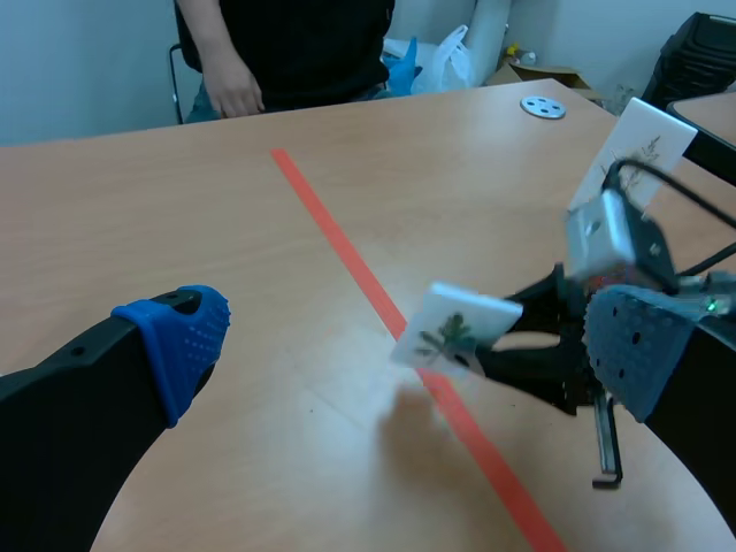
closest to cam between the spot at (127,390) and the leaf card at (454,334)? the spot at (127,390)
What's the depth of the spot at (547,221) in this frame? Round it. about 55 cm
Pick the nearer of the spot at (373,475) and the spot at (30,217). the spot at (373,475)
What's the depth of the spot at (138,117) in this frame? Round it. about 104 cm
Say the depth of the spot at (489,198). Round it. about 56 cm
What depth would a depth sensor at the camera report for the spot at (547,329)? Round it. about 31 cm
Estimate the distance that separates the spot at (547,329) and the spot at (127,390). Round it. about 28 cm
